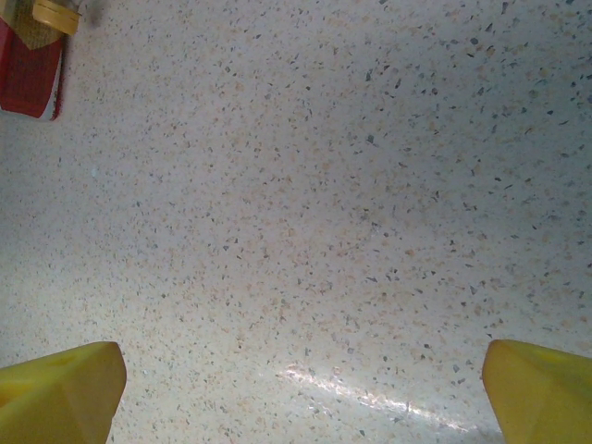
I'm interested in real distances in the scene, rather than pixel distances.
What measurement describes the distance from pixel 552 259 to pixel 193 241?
198 millimetres

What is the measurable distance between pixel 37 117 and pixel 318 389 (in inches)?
13.50

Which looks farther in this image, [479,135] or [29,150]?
[29,150]

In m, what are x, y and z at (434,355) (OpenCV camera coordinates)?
(0.060, 0.057, 0.159)

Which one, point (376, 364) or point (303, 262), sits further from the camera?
point (303, 262)

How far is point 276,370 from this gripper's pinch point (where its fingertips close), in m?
0.122

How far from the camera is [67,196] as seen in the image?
0.338 m

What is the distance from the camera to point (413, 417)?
0.535 ft

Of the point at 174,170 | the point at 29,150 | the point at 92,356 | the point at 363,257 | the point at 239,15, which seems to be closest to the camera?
the point at 92,356

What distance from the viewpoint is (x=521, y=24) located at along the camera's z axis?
0.471ft

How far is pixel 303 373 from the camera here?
0.639 feet

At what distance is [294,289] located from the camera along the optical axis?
0.199 metres

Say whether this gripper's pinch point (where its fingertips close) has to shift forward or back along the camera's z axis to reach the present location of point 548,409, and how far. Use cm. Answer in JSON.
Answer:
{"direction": "back", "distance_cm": 2.2}

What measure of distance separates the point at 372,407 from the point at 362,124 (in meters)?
0.138

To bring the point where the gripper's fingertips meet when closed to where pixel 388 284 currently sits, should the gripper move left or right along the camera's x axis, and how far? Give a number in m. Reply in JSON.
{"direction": "right", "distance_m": 0.041}

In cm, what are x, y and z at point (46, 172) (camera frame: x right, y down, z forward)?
(-25.3, -5.4, 36.2)

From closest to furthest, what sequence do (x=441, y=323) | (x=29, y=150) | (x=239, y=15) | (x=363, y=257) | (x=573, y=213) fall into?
(x=573, y=213)
(x=441, y=323)
(x=363, y=257)
(x=239, y=15)
(x=29, y=150)

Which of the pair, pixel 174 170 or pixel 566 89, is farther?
pixel 174 170

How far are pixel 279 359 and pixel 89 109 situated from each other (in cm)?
27.6

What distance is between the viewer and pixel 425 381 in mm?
161

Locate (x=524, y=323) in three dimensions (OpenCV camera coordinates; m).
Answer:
(0.089, 0.038, 0.141)

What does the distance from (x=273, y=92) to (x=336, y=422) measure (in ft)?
0.601

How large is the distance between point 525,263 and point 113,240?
28.6cm

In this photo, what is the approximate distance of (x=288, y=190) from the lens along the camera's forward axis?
20.3 centimetres

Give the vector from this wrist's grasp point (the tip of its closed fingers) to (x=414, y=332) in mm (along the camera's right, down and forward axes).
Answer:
(52, 14, 71)

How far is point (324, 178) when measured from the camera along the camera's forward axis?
19.1 centimetres

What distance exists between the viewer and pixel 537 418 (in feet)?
0.243
